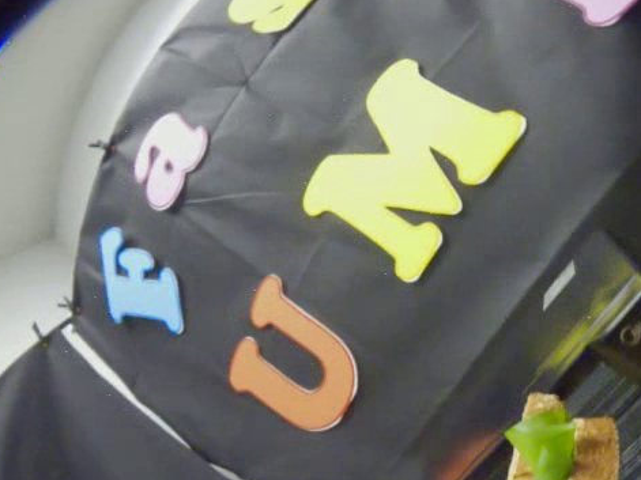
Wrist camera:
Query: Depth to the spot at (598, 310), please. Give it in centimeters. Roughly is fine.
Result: Around 22 centimeters.
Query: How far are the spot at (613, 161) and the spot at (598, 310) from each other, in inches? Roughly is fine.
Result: Around 17 inches.
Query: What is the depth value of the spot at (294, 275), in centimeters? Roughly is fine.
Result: Around 90 centimeters.
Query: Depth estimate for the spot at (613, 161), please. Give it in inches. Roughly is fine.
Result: Around 21 inches.
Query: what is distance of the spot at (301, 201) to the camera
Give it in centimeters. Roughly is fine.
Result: Around 88 centimeters.
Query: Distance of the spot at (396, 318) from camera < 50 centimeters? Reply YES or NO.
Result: NO.
